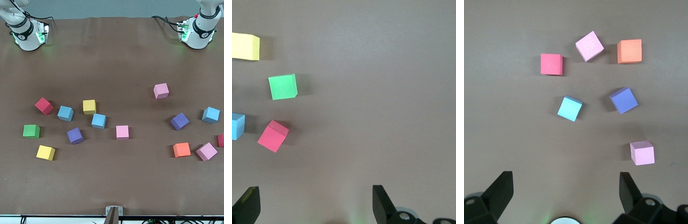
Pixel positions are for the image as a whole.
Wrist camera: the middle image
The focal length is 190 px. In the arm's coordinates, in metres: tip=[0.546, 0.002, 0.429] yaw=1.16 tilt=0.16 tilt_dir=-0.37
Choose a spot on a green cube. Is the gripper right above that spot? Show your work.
Green cube: pixel (283, 87)
Where the gripper would land: (323, 101)
Offset right in the image ≈ -0.104 m
Offset up in the image ≈ 0.048 m
Image right, in the arm's axes = (cos(yaw), sin(yaw)) = (cos(1.16), sin(1.16)) = (0.399, 0.917)
Image up, in the arm's axes = (-sin(yaw), cos(yaw)) = (-0.917, 0.399)
Move = offset right × image right + offset up × image up = -0.104 × (0.399, 0.917) + 0.048 × (-0.917, 0.399) = (-0.086, -0.076) m
Target = tip + move = (0.546, 0.002) + (-0.086, -0.076) = (0.460, -0.074) m
Length of the move = √((-0.086)² + (-0.076)²) = 0.115 m
Lined up (within 0.02 m)? 0.115 ≥ 0.02, so no
